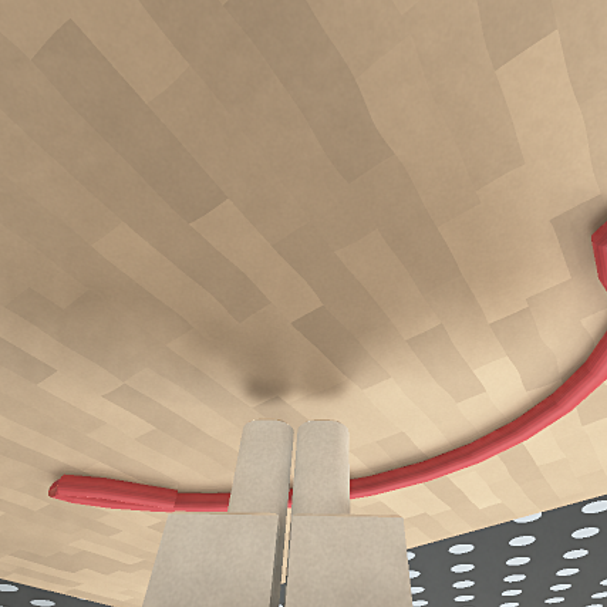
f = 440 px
What's the depth of the point at (185, 208) in this frame? A rough figure will do. Say it as you would aloud. Answer: Nine centimetres
Is the point at (118, 430) nearer to the camera than the point at (326, 37), or the other way round? Answer: The point at (326, 37)
Which object has the greater depth, the point at (427, 275) or the point at (404, 63)? Answer: The point at (427, 275)
So how far away from us is the point at (496, 263) in this picture? A rough figure will do. Say it as you would aloud. Answer: Nine centimetres
What's the camera's distance to the point at (110, 454)? A rough figure will do. Say it as you would aloud. Answer: Fourteen centimetres
From the point at (496, 263), how far is the point at (326, 37)? A rough figure will do. Say it as you would aloud. Answer: Six centimetres
